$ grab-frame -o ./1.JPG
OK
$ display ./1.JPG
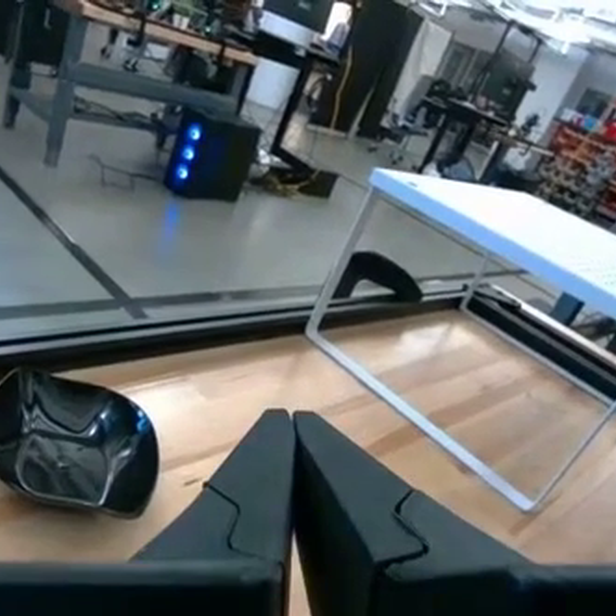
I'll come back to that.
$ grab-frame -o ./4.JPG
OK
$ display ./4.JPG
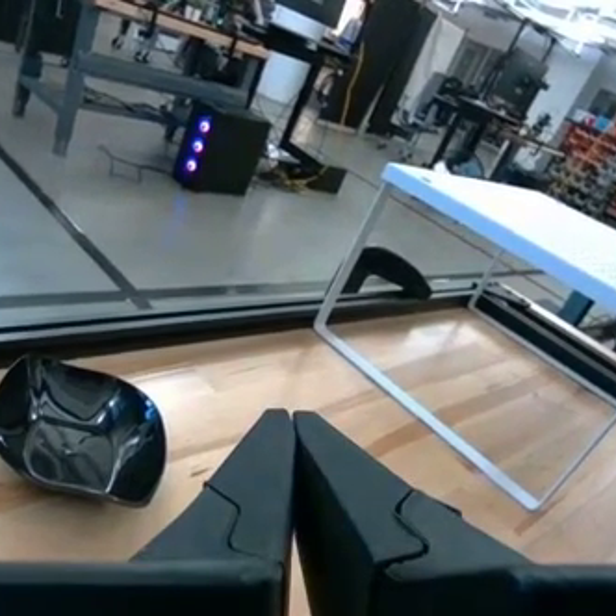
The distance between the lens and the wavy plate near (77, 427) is 300 mm.
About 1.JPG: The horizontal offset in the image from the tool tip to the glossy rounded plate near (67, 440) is 98 mm to the left.
